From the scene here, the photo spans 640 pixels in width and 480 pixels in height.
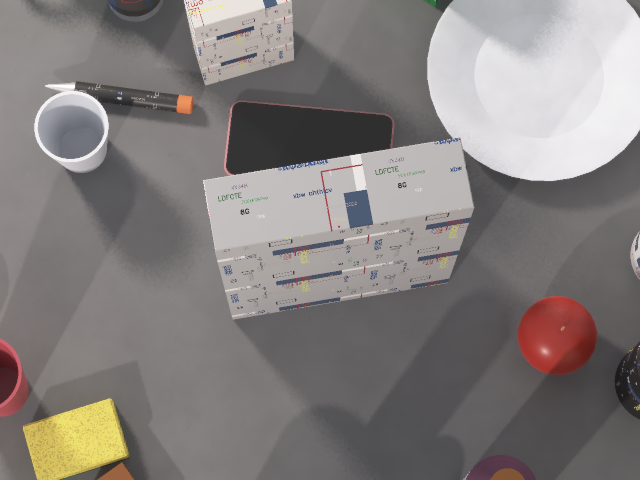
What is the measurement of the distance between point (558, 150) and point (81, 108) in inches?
17.90

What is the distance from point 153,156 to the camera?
1782mm

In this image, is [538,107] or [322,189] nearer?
[322,189]

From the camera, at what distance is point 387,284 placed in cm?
170.9

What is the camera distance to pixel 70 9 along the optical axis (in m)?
1.814

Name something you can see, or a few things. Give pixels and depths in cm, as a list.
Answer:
- marker (130, 96): 177.8 cm
- phone (299, 135): 177.8 cm

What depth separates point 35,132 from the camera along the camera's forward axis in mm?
1706

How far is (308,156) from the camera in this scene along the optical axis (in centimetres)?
177.4

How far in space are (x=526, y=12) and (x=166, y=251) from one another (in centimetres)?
42.0

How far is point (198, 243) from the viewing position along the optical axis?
176.4 centimetres

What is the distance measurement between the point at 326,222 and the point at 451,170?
107 mm

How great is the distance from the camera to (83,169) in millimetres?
1756

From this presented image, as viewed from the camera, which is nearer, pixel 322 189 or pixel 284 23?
pixel 322 189

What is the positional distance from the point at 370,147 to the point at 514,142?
138mm

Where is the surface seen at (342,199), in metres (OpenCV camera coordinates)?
(0.018, -0.032, 1.456)

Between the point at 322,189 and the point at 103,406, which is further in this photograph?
the point at 103,406

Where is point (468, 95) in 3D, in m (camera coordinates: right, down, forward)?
(0.143, -0.139, 1.788)

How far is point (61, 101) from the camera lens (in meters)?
1.723
